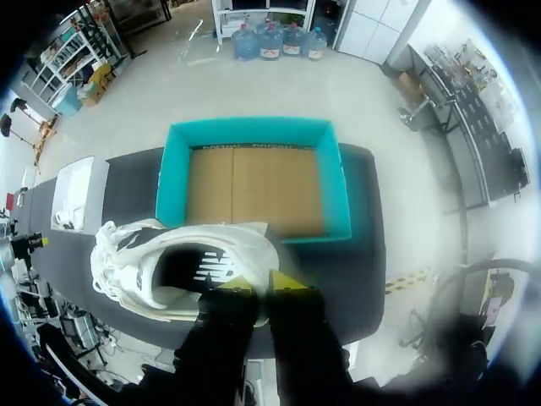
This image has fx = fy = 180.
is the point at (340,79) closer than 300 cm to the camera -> Yes
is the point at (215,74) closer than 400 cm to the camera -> Yes
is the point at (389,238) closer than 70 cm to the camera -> No
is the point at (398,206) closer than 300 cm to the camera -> Yes
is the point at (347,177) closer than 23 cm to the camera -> No
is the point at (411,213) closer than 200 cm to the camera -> Yes
